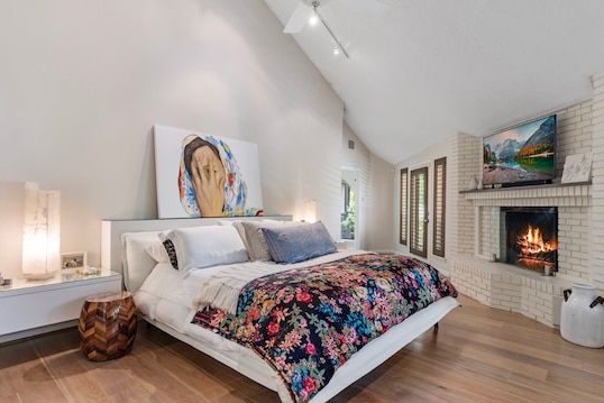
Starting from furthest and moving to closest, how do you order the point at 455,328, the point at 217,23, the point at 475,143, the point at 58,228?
the point at 475,143, the point at 217,23, the point at 455,328, the point at 58,228

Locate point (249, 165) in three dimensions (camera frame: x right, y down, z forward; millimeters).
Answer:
(-677, -463, 4402)

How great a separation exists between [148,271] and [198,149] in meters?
1.46

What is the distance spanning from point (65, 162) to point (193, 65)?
1753 millimetres

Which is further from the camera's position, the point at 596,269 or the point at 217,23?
the point at 217,23

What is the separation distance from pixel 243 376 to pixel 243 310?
0.55 metres

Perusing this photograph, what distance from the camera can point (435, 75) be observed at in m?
4.20

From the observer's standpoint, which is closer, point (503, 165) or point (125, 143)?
point (125, 143)

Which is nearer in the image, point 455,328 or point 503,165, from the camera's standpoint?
point 455,328

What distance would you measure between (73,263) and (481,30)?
4.31 meters

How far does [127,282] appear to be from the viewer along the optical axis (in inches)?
122

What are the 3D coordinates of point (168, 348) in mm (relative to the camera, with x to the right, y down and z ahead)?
(-1061, 1170, 2694)

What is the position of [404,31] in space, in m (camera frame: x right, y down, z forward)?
(1.13, -1.87, 3.83)

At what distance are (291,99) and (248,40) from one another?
38.9 inches

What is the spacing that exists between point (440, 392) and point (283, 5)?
472 cm

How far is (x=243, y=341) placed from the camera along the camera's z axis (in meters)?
1.98

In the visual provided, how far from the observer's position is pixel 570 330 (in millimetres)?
2970

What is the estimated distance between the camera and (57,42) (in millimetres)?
2932

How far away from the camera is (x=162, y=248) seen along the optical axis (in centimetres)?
296

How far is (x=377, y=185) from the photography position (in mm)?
7898

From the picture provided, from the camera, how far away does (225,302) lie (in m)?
2.20

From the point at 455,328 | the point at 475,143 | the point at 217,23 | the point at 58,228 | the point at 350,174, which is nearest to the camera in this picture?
the point at 58,228

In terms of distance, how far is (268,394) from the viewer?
2072 millimetres
